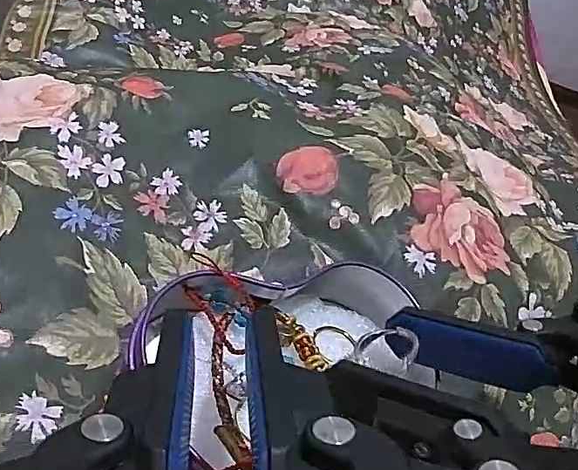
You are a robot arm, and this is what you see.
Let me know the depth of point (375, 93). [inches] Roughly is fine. Around 12 inches.
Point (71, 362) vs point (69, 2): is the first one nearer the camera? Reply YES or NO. YES.
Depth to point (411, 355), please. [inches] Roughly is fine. Around 7 inches.
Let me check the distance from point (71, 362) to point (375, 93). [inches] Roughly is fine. Around 9 inches.
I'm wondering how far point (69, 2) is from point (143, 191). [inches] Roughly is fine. Around 10 inches.
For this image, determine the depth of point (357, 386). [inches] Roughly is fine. Around 5 inches.
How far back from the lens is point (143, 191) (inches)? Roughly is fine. Around 8 inches.
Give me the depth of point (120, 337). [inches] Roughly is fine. Around 7 inches.
